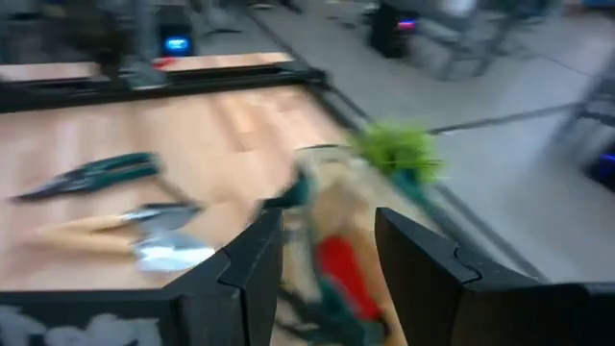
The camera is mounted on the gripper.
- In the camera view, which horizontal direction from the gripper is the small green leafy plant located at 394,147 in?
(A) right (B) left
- A
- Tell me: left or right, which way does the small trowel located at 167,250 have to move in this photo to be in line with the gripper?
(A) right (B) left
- A
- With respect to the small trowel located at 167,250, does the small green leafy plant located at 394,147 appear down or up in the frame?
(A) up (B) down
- A
